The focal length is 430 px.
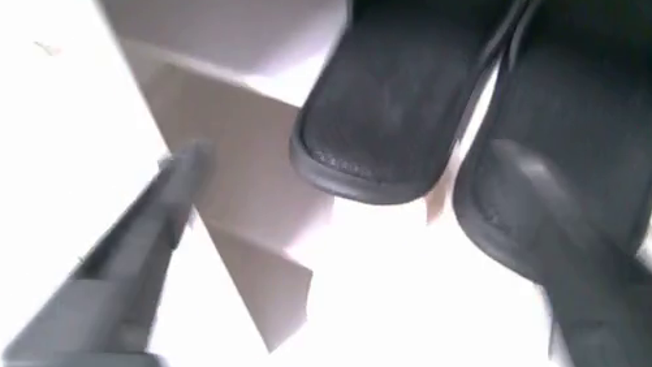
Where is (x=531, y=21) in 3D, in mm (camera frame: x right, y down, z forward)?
(119, -94, 246)

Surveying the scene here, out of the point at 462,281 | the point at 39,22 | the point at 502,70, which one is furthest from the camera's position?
the point at 462,281

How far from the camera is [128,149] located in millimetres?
230

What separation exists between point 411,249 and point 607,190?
9.00 inches

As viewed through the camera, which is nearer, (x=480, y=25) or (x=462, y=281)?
(x=480, y=25)

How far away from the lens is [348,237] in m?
0.425

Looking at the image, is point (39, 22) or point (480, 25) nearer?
point (39, 22)

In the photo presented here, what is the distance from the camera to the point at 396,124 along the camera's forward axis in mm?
223

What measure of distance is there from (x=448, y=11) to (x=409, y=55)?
4.3cm

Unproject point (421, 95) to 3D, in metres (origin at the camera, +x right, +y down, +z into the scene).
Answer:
(0.051, -0.048, 0.232)

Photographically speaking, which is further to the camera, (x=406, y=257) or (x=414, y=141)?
(x=406, y=257)

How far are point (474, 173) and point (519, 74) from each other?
70 millimetres

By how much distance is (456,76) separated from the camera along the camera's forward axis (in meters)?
0.237

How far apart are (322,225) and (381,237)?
0.066 m

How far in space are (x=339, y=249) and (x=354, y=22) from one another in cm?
23.1

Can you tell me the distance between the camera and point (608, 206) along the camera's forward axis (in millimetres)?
196

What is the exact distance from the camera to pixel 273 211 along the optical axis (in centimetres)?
47.2

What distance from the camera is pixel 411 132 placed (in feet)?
0.724

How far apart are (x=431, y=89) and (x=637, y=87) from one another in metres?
0.103

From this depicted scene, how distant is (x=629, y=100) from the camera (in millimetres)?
217

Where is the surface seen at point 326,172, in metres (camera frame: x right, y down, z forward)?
(0.000, -0.006, 0.212)

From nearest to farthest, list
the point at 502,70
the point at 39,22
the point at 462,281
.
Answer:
1. the point at 39,22
2. the point at 502,70
3. the point at 462,281

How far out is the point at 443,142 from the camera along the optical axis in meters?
0.218
